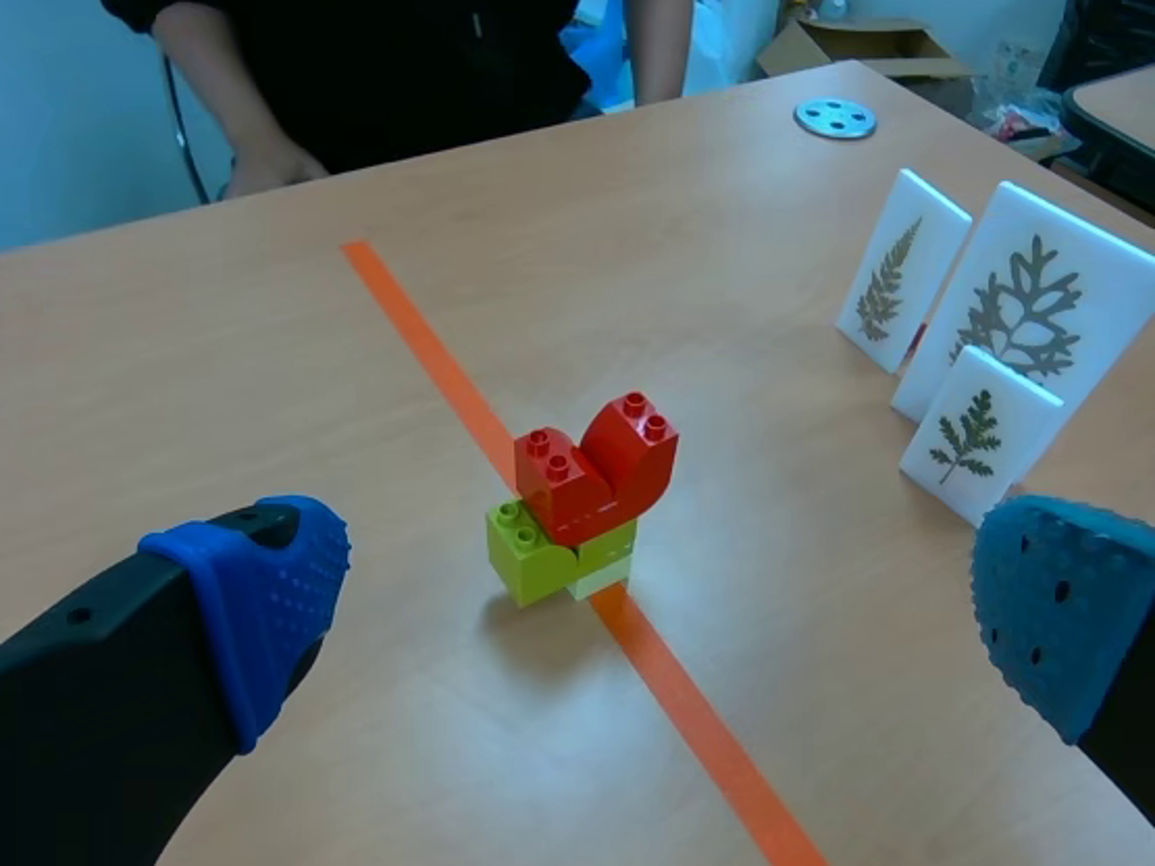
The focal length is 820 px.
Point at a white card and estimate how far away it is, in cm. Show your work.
Position in the image: (918, 234)
Opposite edges: (861, 347), (939, 192)
Span in the image = sqrt((939 - 861)^2 + (347 - 192)^2) = 174 px
Real span ≈ 10.9 cm
Depth = focal length * real span / span in the image = 820 * 10.9 / 174 = 51.4 cm
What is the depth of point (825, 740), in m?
0.37
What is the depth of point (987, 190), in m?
0.70
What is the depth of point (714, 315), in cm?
55.9
